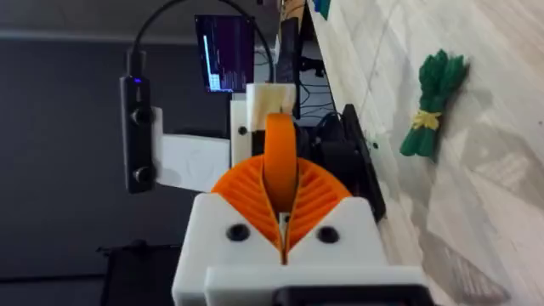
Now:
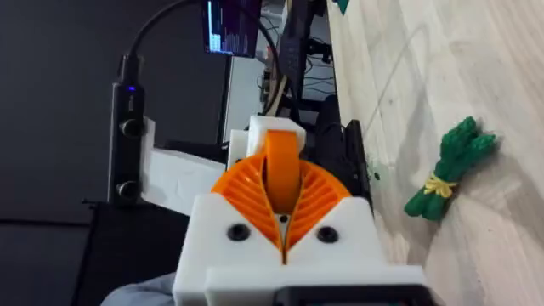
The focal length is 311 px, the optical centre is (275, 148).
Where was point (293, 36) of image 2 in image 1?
[286, 55]
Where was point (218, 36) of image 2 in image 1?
[216, 76]
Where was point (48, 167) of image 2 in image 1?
[63, 220]
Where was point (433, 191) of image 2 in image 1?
[422, 125]
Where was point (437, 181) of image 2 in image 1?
[423, 114]
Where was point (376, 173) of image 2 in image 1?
[374, 144]
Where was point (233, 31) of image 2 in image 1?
[230, 69]
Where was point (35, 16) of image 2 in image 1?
[47, 80]
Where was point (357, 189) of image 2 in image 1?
[359, 162]
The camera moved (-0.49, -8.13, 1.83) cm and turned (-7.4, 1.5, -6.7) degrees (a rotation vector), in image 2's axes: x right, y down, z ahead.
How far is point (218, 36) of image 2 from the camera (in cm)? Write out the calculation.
Match in image 1: (216, 76)
Lens distortion: small
Without the rotation = (216, 76) rotated by (7.4, -1.5, 6.7) degrees = (217, 24)
Shift in y = 24 - 36 = -12 px
Pixels from centre = 24 - 148 = -124 px
Depth = (focal length * move down - pixels from centre * move ahead) / shift = (311 * (-8.13) - (-124) * 1.83) / (-12) = (-2528.43 - (-226.92)) / (-12) = -2301.51 / (-12) = 191.8 cm
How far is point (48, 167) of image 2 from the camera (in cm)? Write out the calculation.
Match in image 1: (63, 220)
Lens distortion: small
Without the rotation = (63, 220) rotated by (7.4, -1.5, 6.7) degrees = (50, 154)
Shift in y = 154 - 167 = -13 px
Pixels from centre = 154 - 148 = 6 px
Depth = (focal length * move down - pixels from centre * move ahead) / shift = (311 * (-8.13) - 6 * 1.83) / (-13) = (-2528.43 - 10.98) / (-13) = -2539.41 / (-13) = 195.3 cm
